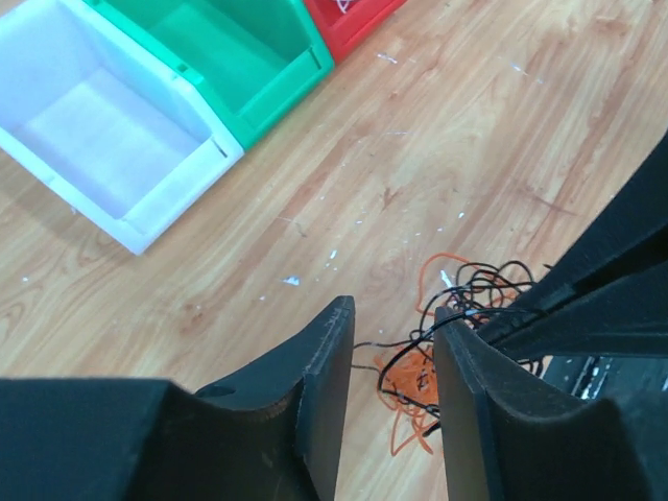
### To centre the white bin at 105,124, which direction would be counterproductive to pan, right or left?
right

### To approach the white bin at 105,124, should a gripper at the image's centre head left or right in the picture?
left

